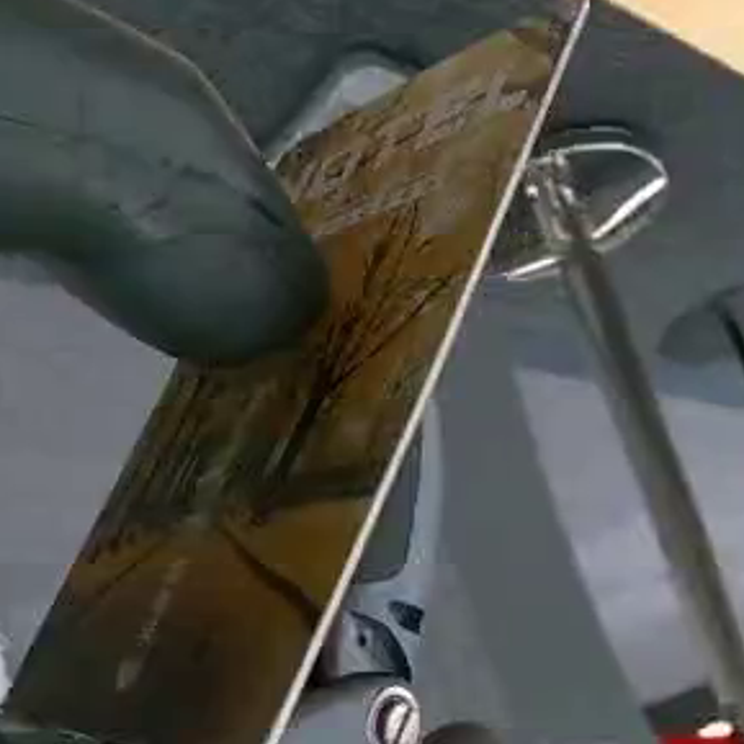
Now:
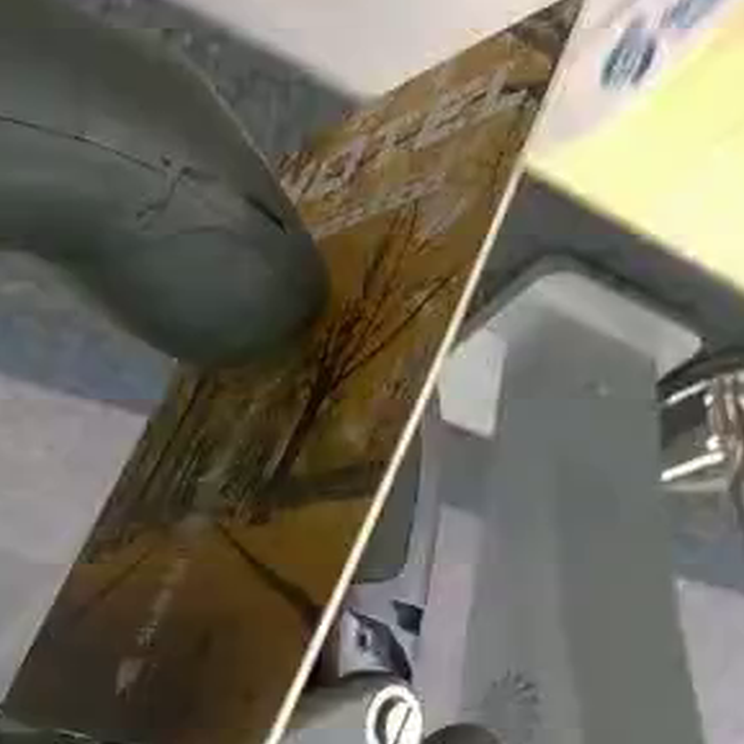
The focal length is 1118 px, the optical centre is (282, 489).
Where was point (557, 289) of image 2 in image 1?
[363, 85]
